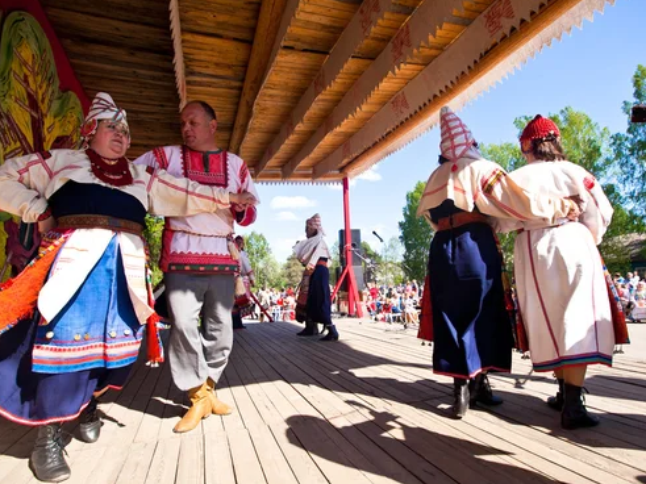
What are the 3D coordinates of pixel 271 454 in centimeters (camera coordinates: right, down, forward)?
(-23, 96, 171)

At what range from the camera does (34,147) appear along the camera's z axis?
3.34 metres

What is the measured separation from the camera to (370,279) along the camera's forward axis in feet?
85.7

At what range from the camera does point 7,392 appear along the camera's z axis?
5.52 ft

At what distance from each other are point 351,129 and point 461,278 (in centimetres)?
465

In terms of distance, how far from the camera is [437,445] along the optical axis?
174cm

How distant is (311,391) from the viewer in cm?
275

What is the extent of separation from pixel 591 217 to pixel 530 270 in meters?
0.44

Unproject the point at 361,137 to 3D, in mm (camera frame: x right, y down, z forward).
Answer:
(626, -1706, 6282)

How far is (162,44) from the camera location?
157 inches

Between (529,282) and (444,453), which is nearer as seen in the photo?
(444,453)

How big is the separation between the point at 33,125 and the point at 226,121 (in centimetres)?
311

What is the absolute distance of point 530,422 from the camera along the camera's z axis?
1.99m

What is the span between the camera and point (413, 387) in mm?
2778

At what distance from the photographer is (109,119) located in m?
2.03

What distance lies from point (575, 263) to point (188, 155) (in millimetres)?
2323

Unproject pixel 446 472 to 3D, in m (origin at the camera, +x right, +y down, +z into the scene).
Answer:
(0.48, 0.90, 1.47)

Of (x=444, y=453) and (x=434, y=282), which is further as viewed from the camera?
(x=434, y=282)

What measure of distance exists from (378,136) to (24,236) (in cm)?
452

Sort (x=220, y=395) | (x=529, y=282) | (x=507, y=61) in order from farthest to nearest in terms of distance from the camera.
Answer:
(x=507, y=61), (x=220, y=395), (x=529, y=282)

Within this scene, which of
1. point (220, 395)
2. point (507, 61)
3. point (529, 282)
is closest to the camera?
point (529, 282)

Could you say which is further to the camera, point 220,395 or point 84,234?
point 220,395

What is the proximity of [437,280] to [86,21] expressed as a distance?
13.0 feet
